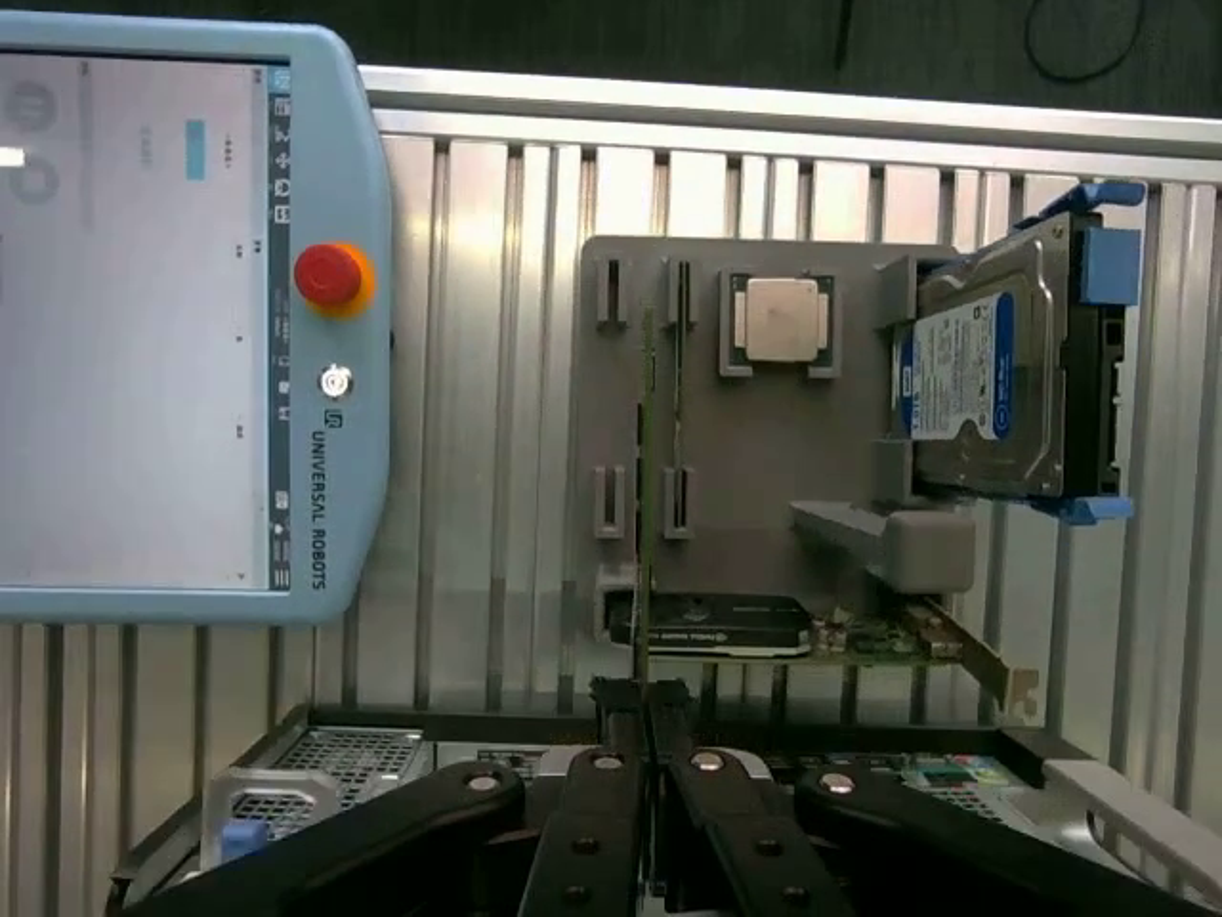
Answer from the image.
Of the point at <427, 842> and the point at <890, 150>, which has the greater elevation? point at <427, 842>
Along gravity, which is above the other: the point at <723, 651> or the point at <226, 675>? point at <723, 651>
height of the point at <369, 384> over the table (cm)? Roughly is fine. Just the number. 4
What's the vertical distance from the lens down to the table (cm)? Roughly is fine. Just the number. 41
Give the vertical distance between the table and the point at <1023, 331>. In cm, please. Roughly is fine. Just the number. 13
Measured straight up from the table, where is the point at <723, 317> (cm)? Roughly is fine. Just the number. 2
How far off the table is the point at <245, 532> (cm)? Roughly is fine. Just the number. 3
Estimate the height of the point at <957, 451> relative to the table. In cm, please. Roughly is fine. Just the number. 9
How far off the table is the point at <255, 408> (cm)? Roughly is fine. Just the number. 3
